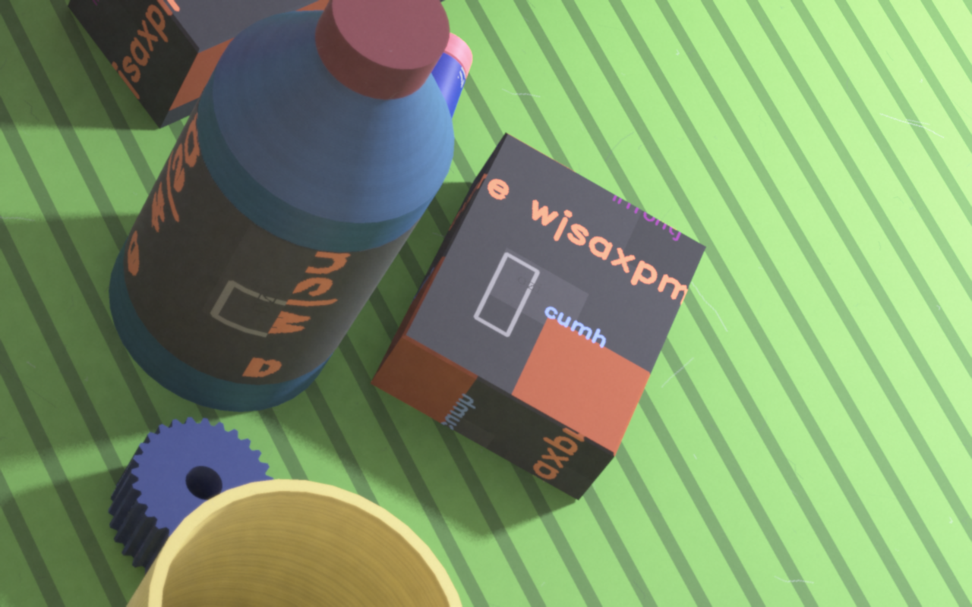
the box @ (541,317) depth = 89.2 cm
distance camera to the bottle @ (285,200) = 79.3 cm
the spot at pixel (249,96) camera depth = 79.5 cm
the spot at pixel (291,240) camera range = 80.4 cm
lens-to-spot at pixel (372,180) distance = 79.4 cm
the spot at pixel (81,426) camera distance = 85.3 cm
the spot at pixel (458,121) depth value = 95.3 cm
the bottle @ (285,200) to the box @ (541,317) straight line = 12.1 cm
